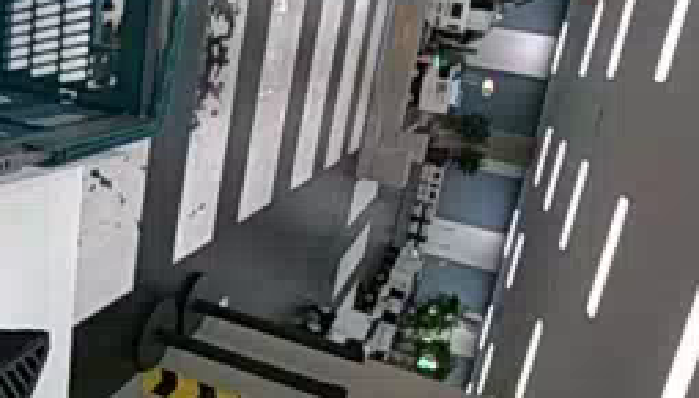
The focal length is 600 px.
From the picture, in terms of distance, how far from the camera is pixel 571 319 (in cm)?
710.3

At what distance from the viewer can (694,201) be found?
445.1cm

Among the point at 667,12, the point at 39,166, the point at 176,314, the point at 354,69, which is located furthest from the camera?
the point at 667,12

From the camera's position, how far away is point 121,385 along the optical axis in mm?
2447

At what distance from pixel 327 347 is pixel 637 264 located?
11.605 ft

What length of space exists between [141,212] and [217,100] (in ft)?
2.204

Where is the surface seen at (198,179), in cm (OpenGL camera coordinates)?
(-69.3, 8.7, -266.3)

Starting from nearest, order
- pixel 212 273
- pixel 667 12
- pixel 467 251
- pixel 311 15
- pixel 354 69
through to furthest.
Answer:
pixel 212 273 → pixel 311 15 → pixel 354 69 → pixel 667 12 → pixel 467 251

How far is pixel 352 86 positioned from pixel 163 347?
3306mm

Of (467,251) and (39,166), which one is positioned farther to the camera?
(467,251)

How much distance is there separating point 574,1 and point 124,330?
1314.9 cm

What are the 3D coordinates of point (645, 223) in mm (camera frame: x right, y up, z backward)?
(2468, -196, -5373)

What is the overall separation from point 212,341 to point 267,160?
42.73 inches

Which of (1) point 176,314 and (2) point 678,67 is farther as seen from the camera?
(2) point 678,67

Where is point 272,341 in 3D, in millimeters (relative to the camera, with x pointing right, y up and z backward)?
(-424, -769, -3245)

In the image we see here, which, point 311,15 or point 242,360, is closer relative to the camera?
point 242,360

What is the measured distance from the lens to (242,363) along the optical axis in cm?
246.7

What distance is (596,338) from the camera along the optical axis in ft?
19.687

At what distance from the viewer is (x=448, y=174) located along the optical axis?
1517.5cm

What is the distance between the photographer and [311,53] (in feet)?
12.605

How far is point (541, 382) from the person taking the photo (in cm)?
780.6

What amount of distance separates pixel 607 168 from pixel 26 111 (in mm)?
7433

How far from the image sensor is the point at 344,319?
649.7 cm
